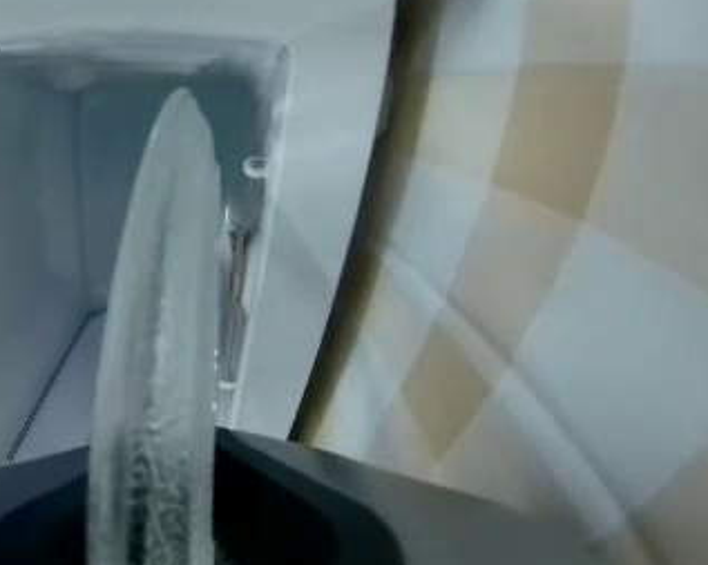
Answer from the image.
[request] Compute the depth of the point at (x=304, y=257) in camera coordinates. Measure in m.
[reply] 0.13 m.
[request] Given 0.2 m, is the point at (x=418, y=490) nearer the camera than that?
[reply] Yep.
